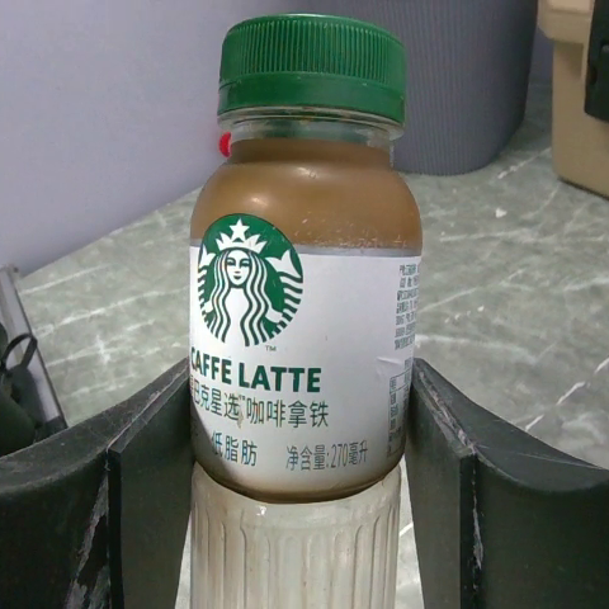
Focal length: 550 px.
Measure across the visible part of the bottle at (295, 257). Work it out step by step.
True span ≈ 4.7 cm
Edge pixels: (191, 256), (419, 260)
Span in the image = √((419 − 191)² + (260 − 256)²) = 228 px
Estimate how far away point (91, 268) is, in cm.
61.4
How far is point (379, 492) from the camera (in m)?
0.117
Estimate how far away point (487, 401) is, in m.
0.386
